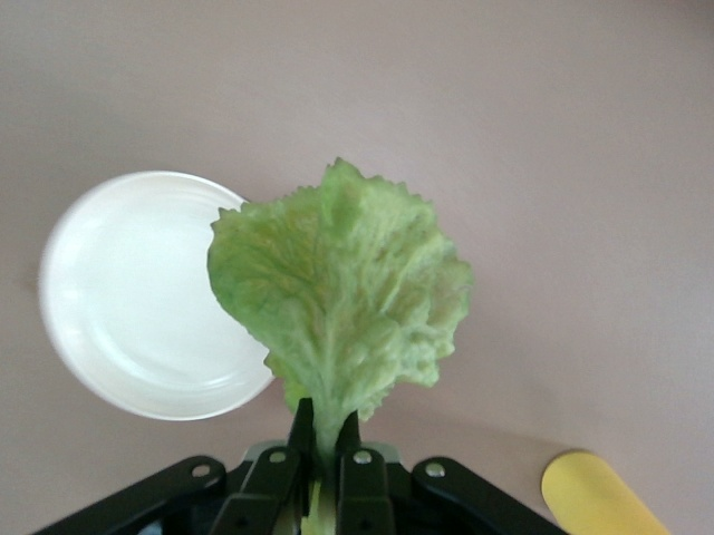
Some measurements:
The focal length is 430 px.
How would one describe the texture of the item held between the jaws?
Crinkled, with ruffled edges
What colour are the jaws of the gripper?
Black
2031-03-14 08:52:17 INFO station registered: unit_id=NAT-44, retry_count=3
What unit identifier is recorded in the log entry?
The recorded unit identifier is NAT-44.
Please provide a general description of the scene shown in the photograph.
A black gripper holds a leaf of lettuce by its stem above a plain, pale surface. A round white dish lies to the left, partly covered by the leaf. A smooth yellow object with a rounded end is partly visible in the lower right corner.
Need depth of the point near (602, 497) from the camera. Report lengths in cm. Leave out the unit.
31.9
